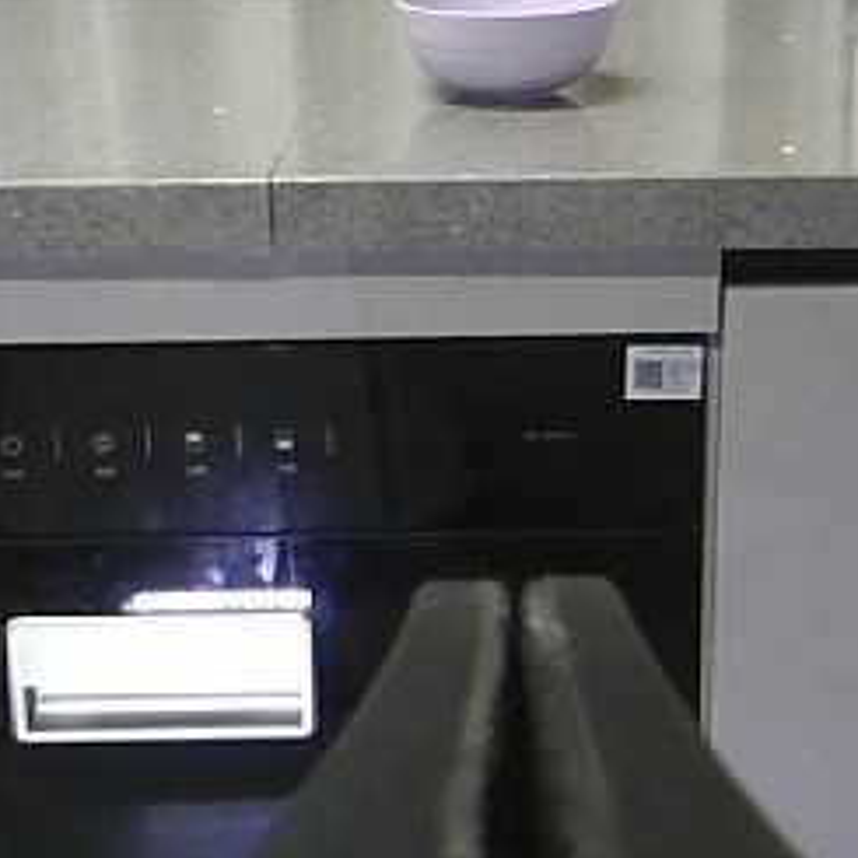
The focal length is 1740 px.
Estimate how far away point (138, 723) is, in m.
0.949
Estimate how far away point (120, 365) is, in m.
0.885
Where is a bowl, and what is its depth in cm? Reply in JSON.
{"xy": [502, 40], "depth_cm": 96.7}
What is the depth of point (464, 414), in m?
0.896
